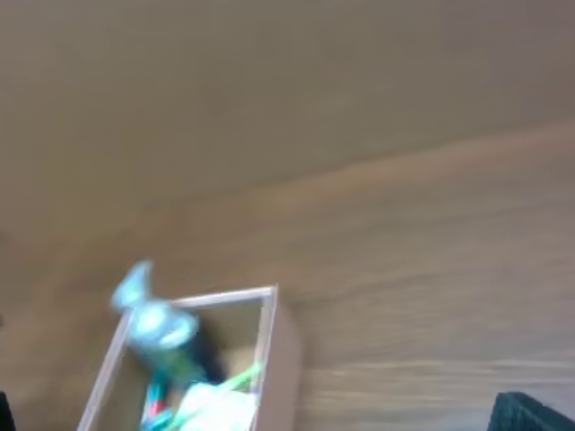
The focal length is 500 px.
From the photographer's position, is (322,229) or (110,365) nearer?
(110,365)

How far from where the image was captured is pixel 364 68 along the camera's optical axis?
2.389 feet

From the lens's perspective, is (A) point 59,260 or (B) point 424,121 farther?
(A) point 59,260

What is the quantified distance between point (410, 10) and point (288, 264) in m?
0.368

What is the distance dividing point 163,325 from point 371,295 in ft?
0.824

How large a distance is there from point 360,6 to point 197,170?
385 millimetres

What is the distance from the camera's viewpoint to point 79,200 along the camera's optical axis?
97.2cm

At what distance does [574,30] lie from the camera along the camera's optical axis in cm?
66.6

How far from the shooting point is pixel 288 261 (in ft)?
2.321

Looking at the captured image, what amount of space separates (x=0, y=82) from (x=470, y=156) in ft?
2.467

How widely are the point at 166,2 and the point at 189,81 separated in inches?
4.67

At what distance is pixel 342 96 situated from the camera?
0.761m

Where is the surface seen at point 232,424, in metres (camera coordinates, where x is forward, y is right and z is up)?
(0.510, -0.058, -0.218)

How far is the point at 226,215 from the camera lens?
0.848 m

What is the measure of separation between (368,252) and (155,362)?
0.304m

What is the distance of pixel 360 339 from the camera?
1.876 feet

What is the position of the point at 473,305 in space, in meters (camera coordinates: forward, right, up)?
(0.556, 0.199, -0.097)

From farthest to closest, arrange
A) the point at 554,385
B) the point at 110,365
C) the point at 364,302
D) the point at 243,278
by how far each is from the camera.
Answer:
the point at 243,278, the point at 364,302, the point at 110,365, the point at 554,385

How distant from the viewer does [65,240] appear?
0.982m

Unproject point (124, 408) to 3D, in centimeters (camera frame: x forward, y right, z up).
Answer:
(52.1, -17.7, -21.0)

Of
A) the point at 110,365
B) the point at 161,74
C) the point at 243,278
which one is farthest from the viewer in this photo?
the point at 161,74

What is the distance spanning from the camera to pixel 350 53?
0.716 metres

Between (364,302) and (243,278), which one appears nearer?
(364,302)
